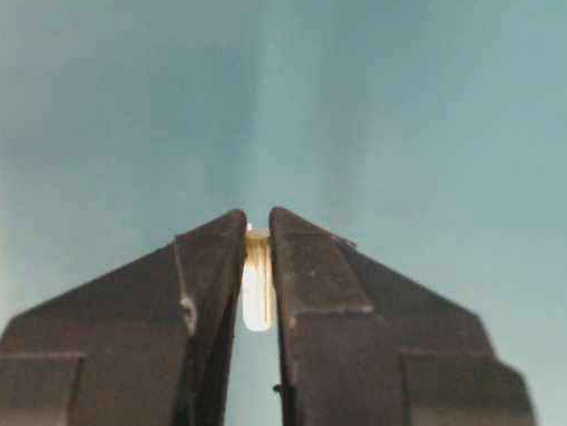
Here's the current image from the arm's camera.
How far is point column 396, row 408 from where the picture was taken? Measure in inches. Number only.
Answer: 2.8
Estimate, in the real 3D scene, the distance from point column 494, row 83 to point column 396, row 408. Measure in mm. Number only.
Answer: 136
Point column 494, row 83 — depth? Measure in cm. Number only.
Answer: 19.0
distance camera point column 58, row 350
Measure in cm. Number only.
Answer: 7.7
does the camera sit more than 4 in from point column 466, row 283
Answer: Yes
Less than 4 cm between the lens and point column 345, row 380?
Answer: No
